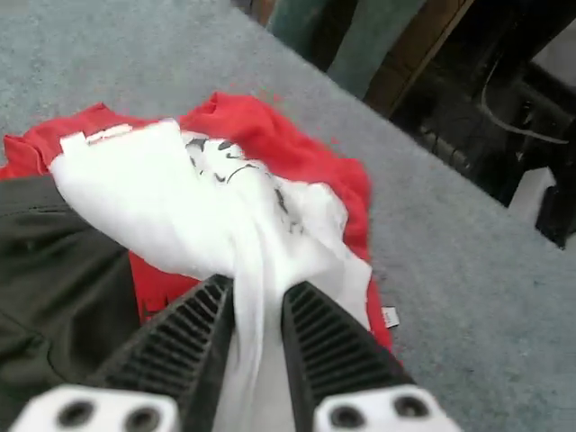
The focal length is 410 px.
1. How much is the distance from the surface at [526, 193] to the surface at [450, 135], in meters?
The actual distance between the surface at [526, 193] and the surface at [450, 135] is close to 0.289 m.
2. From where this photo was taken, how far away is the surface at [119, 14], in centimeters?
In camera coordinates, the surface at [119, 14] has a depth of 39.8 cm.
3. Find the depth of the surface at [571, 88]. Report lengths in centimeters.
The range from the camera to the surface at [571, 88] is 137.2 cm.
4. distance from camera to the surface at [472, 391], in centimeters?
In this image, the depth of the surface at [472, 391] is roughly 33.0 cm.
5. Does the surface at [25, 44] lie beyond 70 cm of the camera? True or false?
false
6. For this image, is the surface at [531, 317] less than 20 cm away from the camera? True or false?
false
